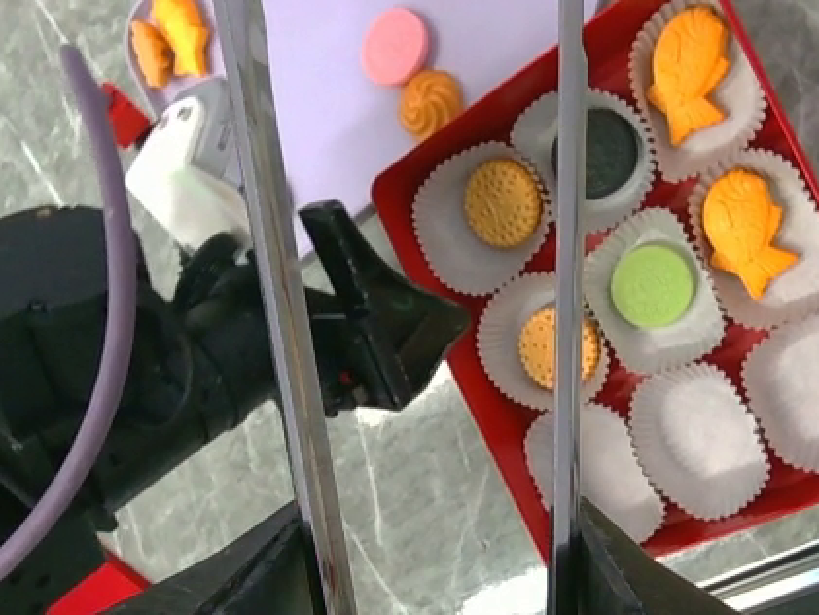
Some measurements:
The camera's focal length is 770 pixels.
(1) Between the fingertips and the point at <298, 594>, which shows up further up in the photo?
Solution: the fingertips
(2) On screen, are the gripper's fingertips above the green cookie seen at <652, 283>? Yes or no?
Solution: no
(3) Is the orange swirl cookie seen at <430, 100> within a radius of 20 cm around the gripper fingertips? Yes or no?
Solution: no
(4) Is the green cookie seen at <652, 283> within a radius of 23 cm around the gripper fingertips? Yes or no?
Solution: no
